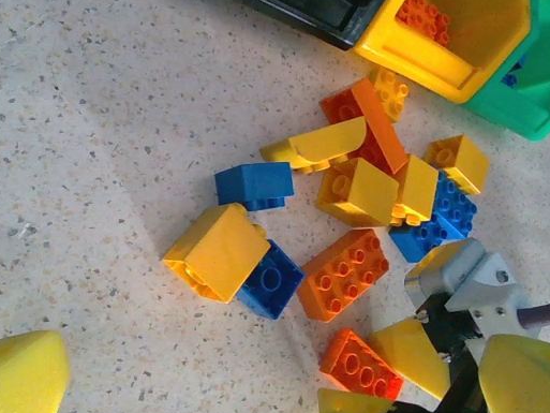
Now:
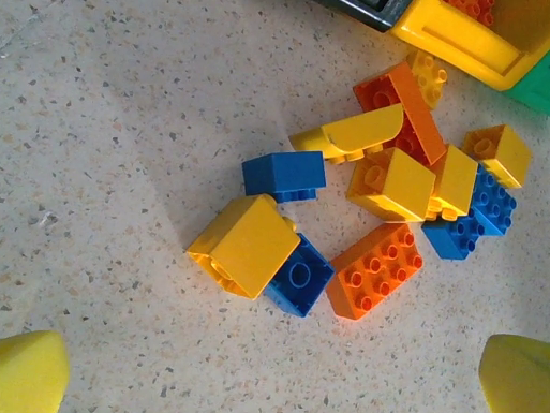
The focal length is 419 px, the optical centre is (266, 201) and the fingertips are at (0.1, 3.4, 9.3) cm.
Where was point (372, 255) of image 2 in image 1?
[340, 260]
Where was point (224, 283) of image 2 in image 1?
[199, 289]
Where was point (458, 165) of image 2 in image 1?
[419, 173]
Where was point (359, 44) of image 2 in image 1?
[325, 61]
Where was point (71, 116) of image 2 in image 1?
[49, 132]
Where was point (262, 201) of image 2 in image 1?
[233, 209]
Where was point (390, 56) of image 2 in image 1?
[354, 72]
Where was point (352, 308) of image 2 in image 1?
[322, 310]
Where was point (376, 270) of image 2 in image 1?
[344, 274]
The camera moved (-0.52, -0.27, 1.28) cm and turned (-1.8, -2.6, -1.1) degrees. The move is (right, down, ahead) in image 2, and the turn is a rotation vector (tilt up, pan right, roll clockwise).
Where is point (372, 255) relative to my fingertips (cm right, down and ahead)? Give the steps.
In image 1: (340, 260)
Lens distortion: small
Corrected for the turn = (340, 260) rotated by (1.8, 2.6, 1.1) degrees = (358, 249)
Shift in x = 358 - 372 = -14 px
Pixels from centre = 358 - 266 = 92 px
Depth = (focal length * move right - pixels from centre * move ahead) / shift = (419 * (-0.52) - 92 * 1.28) / (-14) = (-217.88 - 117.76) / (-14) = -335.64 / (-14) = 24.0 cm
Right of the camera = (x - centre x) * depth / focal length = (372 - 266) * 24.0 / 419 = 6.1 cm
Down from the camera = (y - centre y) * depth / focal length = (255 - 201) * 24.0 / 419 = 3.1 cm
From the fingertips = (right, down, depth) - fingertips = (6.1, 3.1, 24.0) - (0.1, 3.4, 9.3) = (6.0, -0.3, 14.7) cm
If I closed now, would that point be between the fingertips? no
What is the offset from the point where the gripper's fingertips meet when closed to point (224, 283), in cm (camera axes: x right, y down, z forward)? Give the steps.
In image 1: (199, 289)
Lens distortion: small
Corrected for the turn = (199, 289) rotated by (1.8, 2.6, 1.1) degrees = (217, 274)
Shift in y = 274 - 283 = -9 px, too small to triangulate
Depth by eye ≈ 20.9 cm
Right of the camera = (x - centre x) * depth / focal length = (224 - 266) * 20.9 / 419 = -2.1 cm
Down from the camera = (y - centre y) * depth / focal length = (283 - 201) * 20.9 / 419 = 4.1 cm
From the fingertips = (right, down, depth) - fingertips = (-2.1, 4.1, 20.9) - (0.1, 3.4, 9.3) = (-2.2, 0.7, 11.6) cm
If I closed now, would that point be between the fingertips? no
